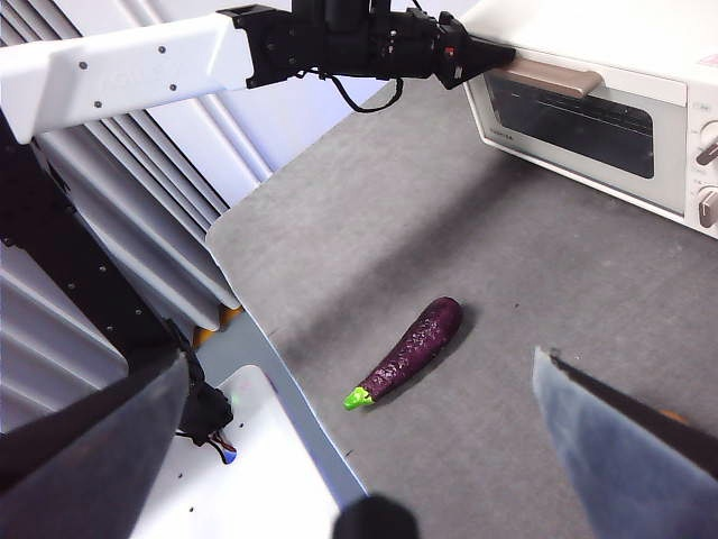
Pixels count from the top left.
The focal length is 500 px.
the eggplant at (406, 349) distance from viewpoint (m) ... 0.56
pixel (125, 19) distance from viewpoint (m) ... 1.23
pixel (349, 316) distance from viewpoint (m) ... 0.66
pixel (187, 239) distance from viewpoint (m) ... 1.71
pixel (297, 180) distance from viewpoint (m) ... 0.90
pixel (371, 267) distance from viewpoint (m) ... 0.70
